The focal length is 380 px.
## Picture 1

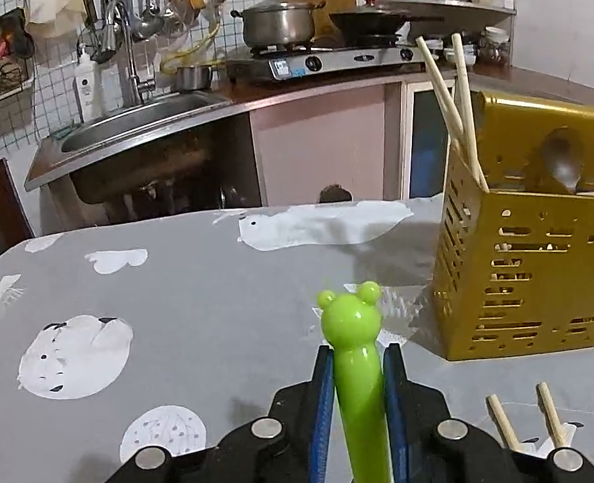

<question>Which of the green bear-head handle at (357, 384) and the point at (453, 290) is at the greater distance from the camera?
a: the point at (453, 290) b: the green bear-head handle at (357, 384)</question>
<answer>a: the point at (453, 290)</answer>
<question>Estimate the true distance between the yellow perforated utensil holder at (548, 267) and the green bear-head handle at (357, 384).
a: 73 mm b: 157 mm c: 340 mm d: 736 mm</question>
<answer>b: 157 mm</answer>
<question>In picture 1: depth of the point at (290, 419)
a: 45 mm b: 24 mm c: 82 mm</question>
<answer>c: 82 mm</answer>
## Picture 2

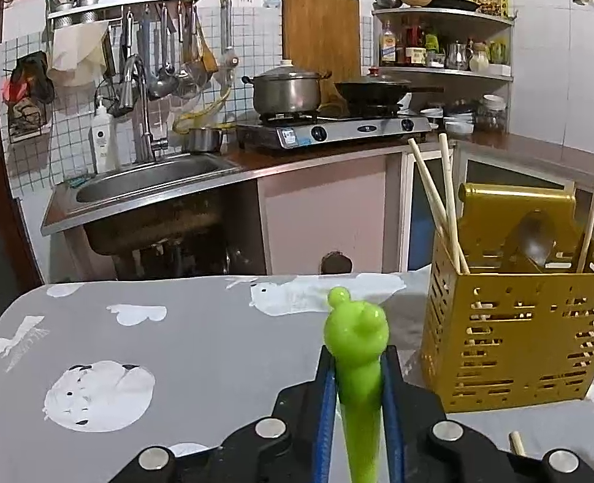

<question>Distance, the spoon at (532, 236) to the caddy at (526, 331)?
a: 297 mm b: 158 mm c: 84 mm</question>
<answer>c: 84 mm</answer>
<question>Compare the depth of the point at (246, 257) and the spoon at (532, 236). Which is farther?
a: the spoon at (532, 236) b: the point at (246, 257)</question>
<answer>b: the point at (246, 257)</answer>
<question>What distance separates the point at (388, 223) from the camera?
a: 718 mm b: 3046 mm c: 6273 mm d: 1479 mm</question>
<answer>d: 1479 mm</answer>
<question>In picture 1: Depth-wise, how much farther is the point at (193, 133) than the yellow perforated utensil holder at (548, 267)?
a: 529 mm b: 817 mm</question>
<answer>b: 817 mm</answer>
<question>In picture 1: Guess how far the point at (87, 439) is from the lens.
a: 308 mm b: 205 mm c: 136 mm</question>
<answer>b: 205 mm</answer>
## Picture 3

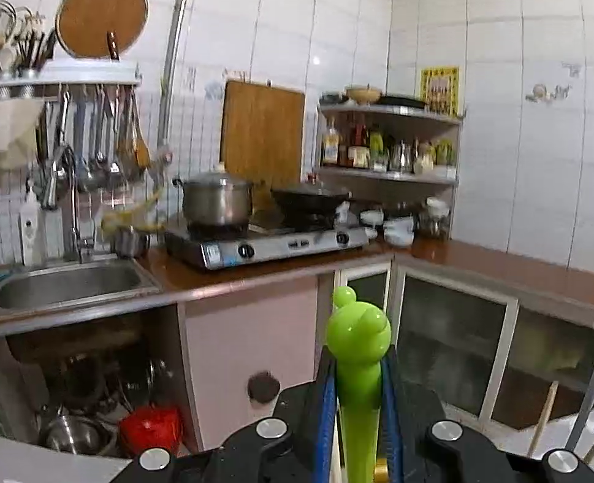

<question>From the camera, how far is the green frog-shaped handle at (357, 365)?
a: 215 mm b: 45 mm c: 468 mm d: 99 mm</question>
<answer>d: 99 mm</answer>
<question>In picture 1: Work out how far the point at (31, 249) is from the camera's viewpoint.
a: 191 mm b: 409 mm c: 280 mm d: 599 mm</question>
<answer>b: 409 mm</answer>
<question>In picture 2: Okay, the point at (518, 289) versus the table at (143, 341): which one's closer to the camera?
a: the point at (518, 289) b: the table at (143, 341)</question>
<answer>a: the point at (518, 289)</answer>
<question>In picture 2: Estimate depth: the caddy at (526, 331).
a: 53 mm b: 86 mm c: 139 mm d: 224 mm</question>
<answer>d: 224 mm</answer>
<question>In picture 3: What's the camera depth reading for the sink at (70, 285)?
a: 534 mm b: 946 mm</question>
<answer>b: 946 mm</answer>
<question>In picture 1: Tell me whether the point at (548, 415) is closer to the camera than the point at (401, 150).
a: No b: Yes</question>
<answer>b: Yes</answer>
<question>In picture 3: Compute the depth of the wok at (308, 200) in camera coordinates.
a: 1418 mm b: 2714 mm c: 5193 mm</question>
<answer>a: 1418 mm</answer>
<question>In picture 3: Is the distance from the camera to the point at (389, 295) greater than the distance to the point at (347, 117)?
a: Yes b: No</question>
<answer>b: No</answer>
